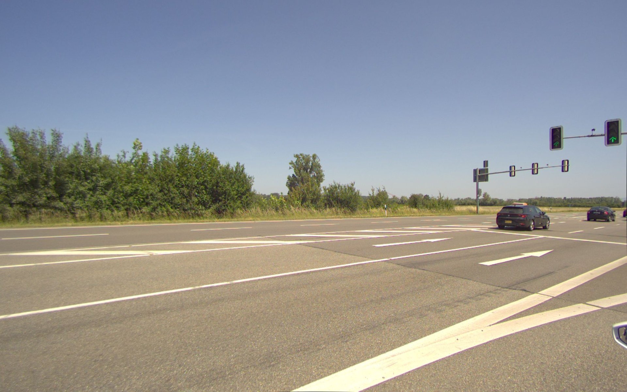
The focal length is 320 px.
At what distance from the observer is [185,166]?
2116 centimetres

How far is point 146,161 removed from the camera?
817 inches

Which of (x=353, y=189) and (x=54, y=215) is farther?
(x=353, y=189)

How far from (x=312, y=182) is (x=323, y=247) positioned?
21267 millimetres

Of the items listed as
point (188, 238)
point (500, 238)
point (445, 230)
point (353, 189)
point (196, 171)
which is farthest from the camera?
point (353, 189)

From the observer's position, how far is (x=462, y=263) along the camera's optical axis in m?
7.58

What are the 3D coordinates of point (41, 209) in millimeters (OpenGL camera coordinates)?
(-14133, -548, -16578)

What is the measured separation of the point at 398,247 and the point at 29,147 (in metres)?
19.0

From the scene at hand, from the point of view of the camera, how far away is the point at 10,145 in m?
16.1

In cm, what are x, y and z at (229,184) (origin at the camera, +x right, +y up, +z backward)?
(-611, 97, -2276)

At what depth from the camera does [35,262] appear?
669 centimetres

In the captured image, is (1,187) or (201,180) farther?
(201,180)

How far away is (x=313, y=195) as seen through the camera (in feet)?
99.7

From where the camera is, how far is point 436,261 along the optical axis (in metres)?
7.74

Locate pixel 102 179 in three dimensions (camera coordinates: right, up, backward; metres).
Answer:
(-12.22, 1.06, -18.39)

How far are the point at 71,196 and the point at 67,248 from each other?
1089 centimetres

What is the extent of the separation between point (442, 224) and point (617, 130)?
1009cm

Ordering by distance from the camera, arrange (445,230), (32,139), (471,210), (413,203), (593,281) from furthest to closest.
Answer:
(471,210) → (413,203) → (32,139) → (445,230) → (593,281)

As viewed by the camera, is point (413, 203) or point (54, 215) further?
point (413, 203)

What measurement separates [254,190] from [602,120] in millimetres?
23025

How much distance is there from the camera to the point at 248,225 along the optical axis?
15.6 m

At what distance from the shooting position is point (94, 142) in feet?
60.7

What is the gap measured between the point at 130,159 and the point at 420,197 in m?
32.8
